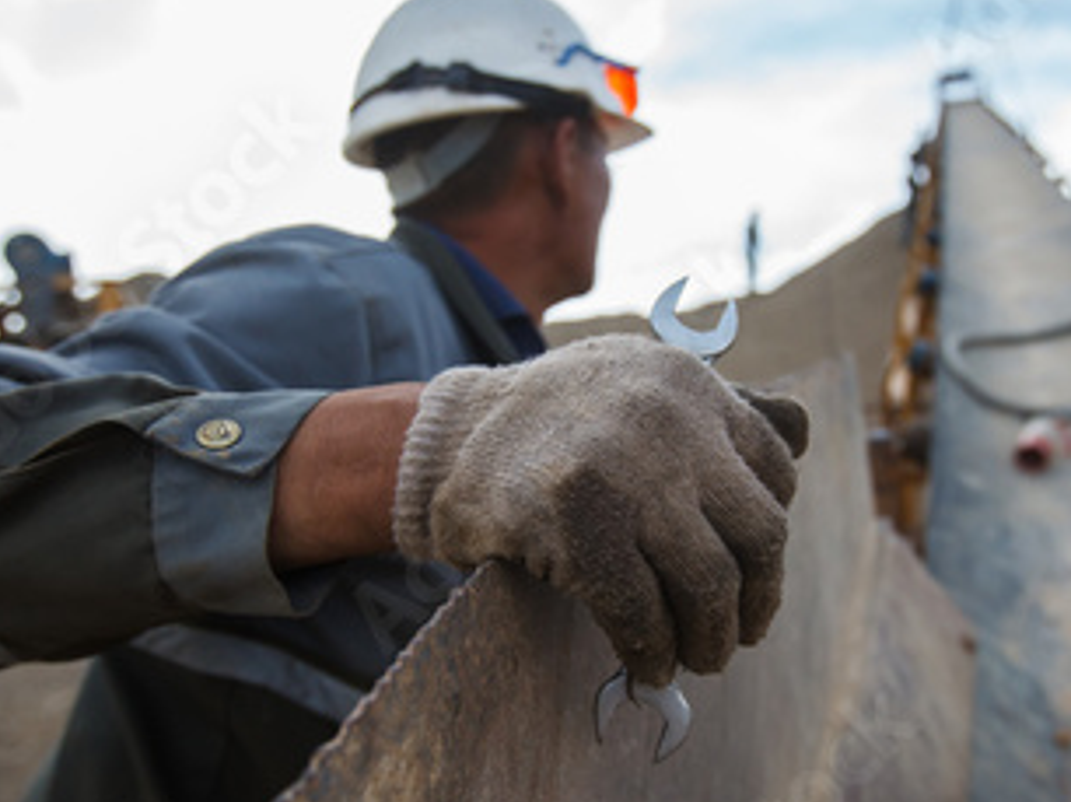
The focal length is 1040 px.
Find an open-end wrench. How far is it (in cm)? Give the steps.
Pixel: (621, 677)
Endpoints: (656, 761), (687, 278)
Span in pixels = √((687 - 656)² + (761 - 278)²) = 484 px
Actual span ≈ 20.5 cm
Depth = focal length × actual span / span in pixels = 1040 × 20.5 / 484 = 44.0 cm
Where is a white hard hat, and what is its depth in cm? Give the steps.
Pixel: (481, 68)
Endpoints: (358, 78), (631, 68)
Span in pixels = √((631 - 358)² + (78 - 68)²) = 273 px
Actual span ≈ 24.4 cm
Depth = focal length × actual span / span in pixels = 1040 × 24.4 / 273 = 93.0 cm
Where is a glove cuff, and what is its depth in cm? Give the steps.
Pixel: (435, 453)
Endpoints: (404, 555), (463, 369)
Span in pixels = √((463 - 404)² + (555 - 369)²) = 195 px
Actual span ≈ 7.8 cm
Depth = focal length × actual span / span in pixels = 1040 × 7.8 / 195 = 41.6 cm
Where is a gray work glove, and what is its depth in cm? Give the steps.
Pixel: (614, 492)
Endpoints: (411, 425), (782, 544)
Span in pixels = √((782 - 411)² + (544 - 425)²) = 390 px
Actual span ≈ 14.6 cm
Depth = focal length × actual span / span in pixels = 1040 × 14.6 / 390 = 38.9 cm
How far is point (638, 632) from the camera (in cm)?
38.3
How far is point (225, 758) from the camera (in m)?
0.624
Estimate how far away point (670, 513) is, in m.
0.379
